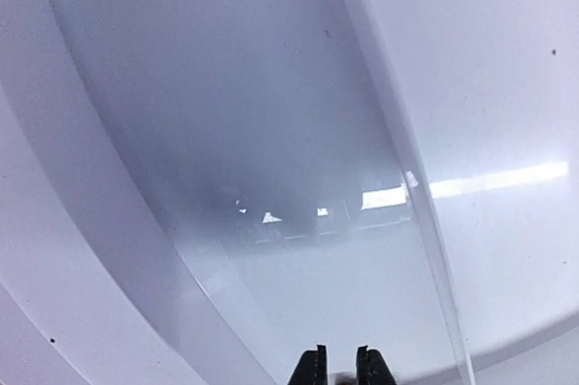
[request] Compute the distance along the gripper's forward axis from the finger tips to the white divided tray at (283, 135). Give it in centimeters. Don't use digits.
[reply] four centimetres
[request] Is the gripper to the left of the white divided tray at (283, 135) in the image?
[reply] no
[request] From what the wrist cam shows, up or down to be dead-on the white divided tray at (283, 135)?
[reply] up
